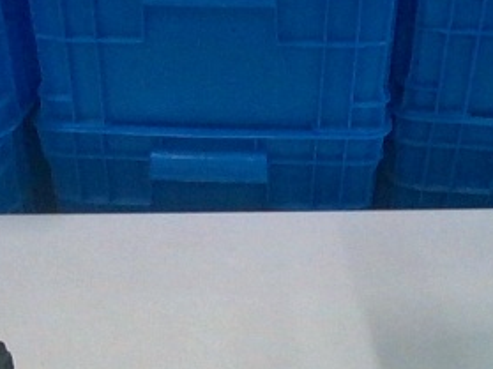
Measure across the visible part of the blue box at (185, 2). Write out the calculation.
Real size ≈ 28.8 cm
Edges: (30, 2), (394, 2)
Apparent size = 394 − 30 = 364 px
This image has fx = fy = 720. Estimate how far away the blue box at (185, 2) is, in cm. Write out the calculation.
Depth = focal length × real size / apparent size = 720 × 28.8 / 364 = 57.0 cm
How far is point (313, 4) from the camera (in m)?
0.557
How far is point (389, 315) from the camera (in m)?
0.489
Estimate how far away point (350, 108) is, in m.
0.606
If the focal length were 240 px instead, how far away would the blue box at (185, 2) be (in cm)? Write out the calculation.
Depth = focal length × real size / apparent size = 240 × 28.8 / 364 = 19.0 cm
